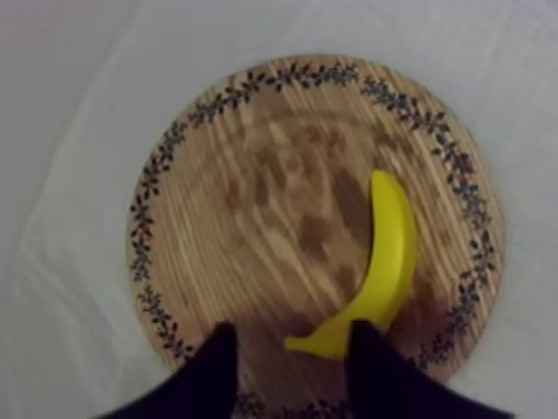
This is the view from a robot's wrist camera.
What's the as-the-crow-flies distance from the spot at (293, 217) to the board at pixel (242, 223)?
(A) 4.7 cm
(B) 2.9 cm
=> A
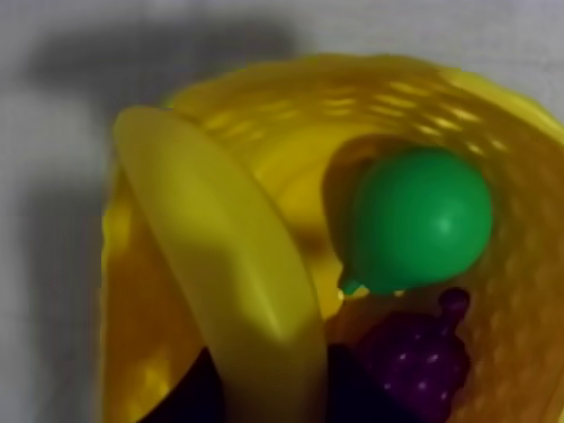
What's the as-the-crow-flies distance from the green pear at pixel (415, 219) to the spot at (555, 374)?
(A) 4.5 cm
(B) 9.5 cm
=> B
